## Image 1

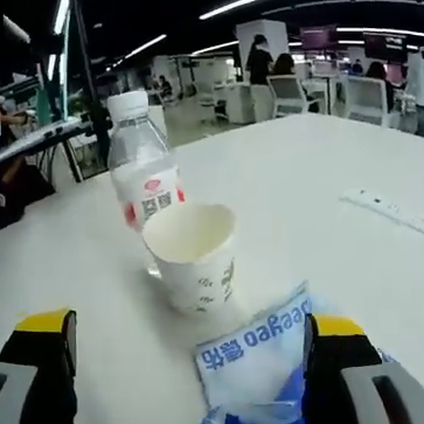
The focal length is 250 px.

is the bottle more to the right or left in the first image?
Left
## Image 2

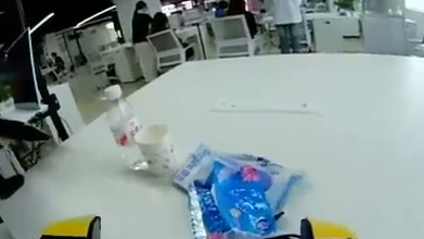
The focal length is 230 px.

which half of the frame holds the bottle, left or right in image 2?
Left
